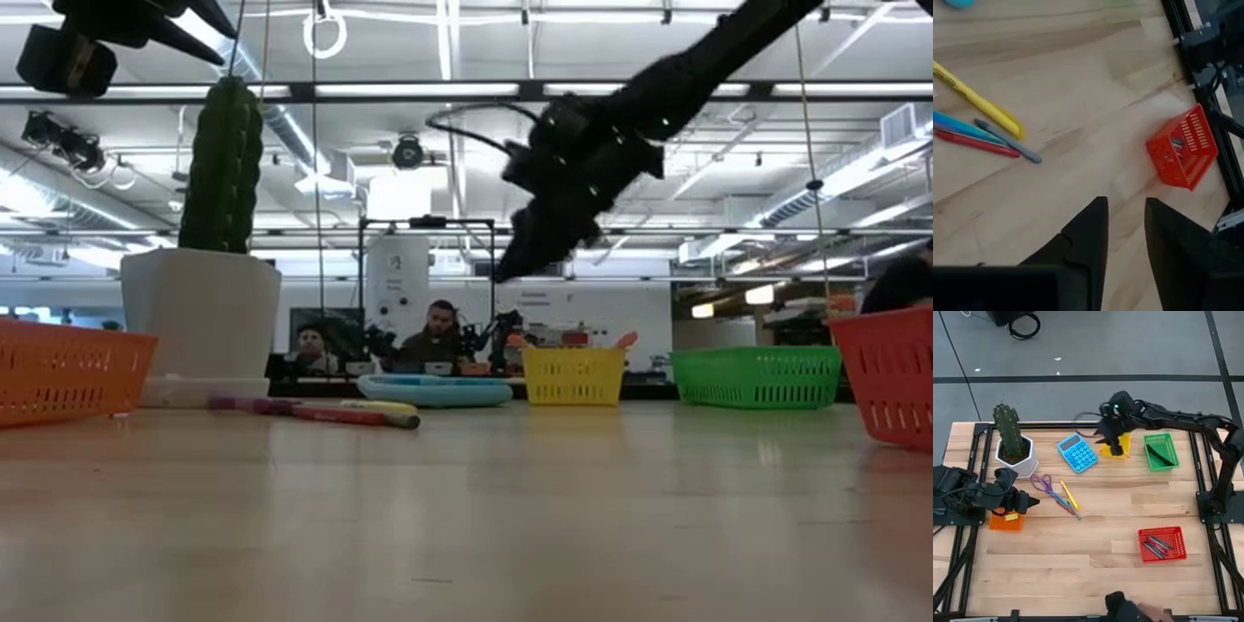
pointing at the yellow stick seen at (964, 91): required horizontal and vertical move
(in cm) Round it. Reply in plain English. Needs 15 cm left and 2 cm up to point at the yellow stick seen at (964, 91).
